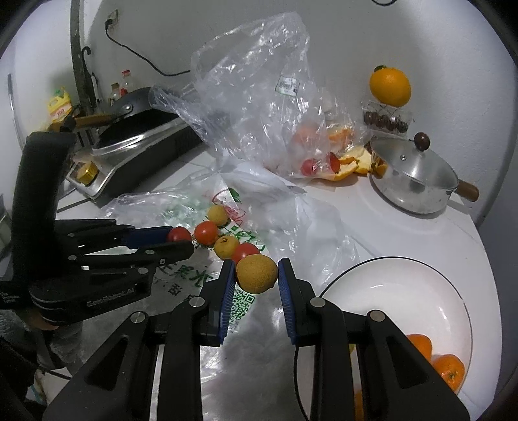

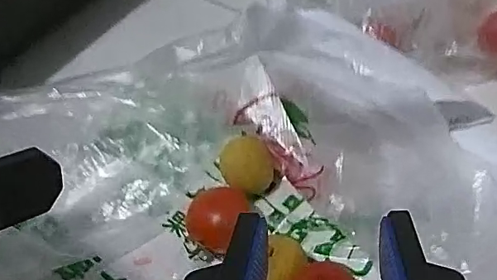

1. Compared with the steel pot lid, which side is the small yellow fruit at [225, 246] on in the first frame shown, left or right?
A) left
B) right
A
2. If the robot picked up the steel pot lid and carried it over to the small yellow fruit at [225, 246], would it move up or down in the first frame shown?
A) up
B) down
B
